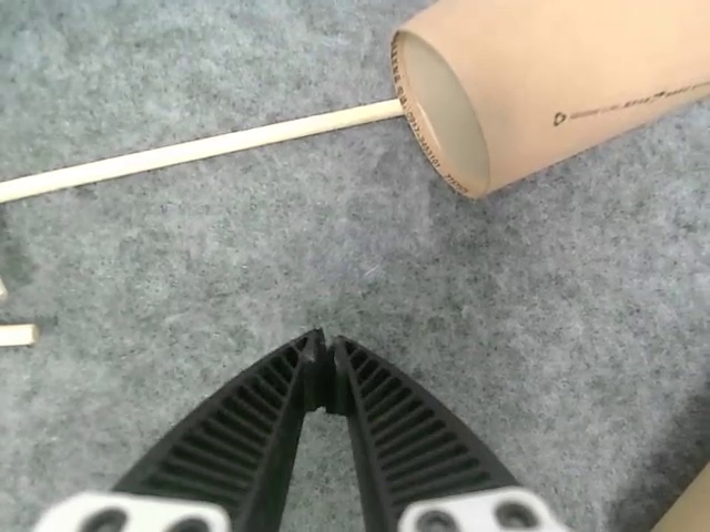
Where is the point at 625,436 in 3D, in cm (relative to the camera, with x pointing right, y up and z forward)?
(8.3, -5.4, 16.1)

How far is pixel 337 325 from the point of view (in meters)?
0.153

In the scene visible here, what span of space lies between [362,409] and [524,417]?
0.075 metres

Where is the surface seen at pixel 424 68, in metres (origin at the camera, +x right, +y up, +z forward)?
(0.017, 0.056, 0.143)

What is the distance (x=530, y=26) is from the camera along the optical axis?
117 millimetres

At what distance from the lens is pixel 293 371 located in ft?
0.371

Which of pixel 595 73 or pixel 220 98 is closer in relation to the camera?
pixel 595 73

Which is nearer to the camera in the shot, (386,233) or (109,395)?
(109,395)

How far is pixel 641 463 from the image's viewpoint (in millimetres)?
160

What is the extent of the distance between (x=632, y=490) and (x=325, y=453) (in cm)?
9.8

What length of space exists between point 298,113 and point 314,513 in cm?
12.4

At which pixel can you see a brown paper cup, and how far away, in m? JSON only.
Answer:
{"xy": [531, 79], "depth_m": 0.119}

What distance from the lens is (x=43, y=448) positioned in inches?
5.32

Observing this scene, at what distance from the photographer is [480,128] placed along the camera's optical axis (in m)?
0.123

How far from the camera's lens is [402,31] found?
137 millimetres

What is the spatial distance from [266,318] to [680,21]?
0.133m

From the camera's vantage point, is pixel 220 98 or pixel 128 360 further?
pixel 220 98

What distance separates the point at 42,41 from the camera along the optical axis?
6.22 inches
